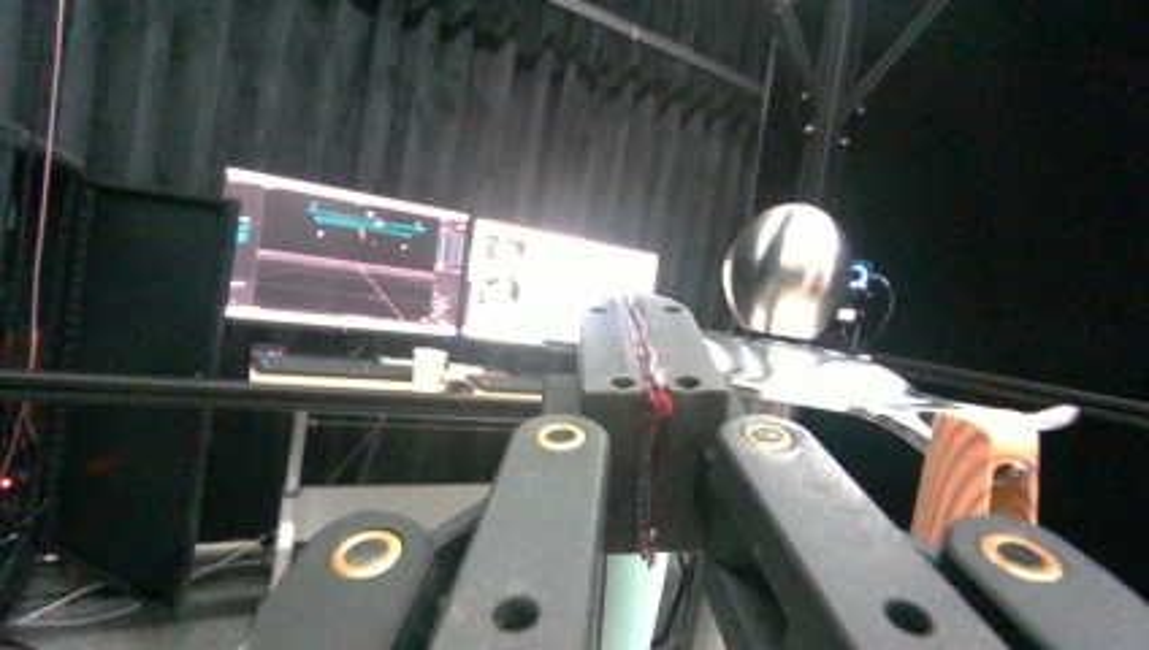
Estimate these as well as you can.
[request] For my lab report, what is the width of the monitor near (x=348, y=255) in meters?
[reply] ~0.3 metres
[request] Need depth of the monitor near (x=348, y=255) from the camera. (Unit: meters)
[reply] ~1.5 metres
